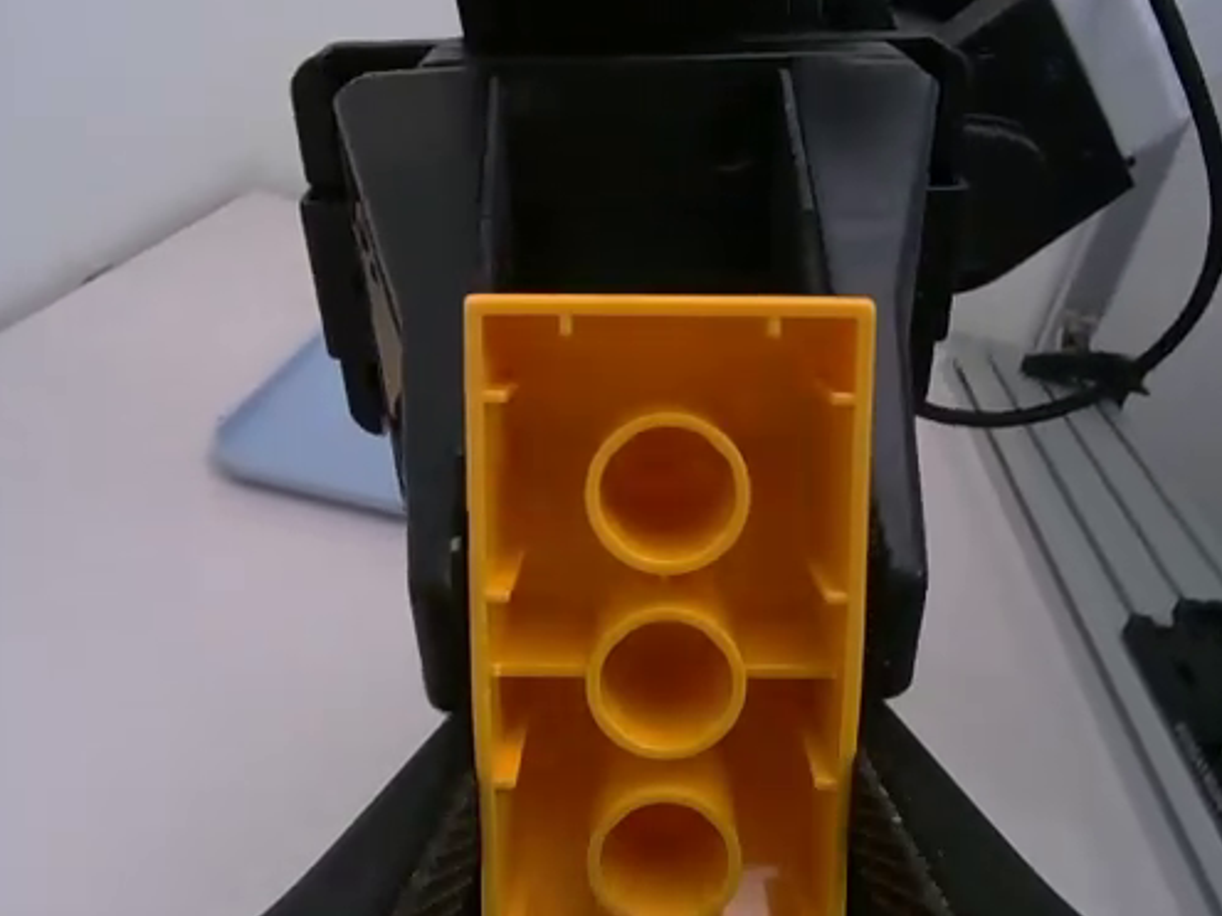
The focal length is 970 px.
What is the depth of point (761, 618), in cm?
8.6
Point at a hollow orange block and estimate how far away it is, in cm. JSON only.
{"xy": [670, 448], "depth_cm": 8.2}
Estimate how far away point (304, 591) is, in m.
0.454
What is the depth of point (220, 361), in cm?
62.0
